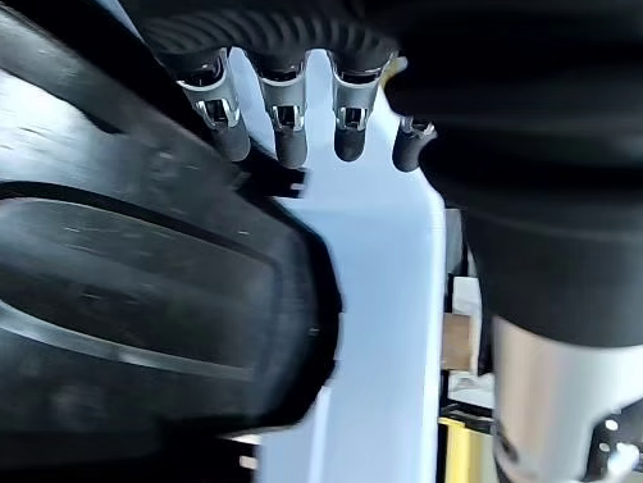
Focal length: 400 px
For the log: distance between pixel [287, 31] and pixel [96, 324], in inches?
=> I'd say 4.4 inches.
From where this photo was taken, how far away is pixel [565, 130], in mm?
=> It's about 50 millimeters away.
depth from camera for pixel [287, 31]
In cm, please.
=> It's about 7.7 centimeters away.
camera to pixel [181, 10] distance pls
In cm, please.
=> Estimated at 7.4 centimeters.
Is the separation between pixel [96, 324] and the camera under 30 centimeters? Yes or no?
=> Yes.
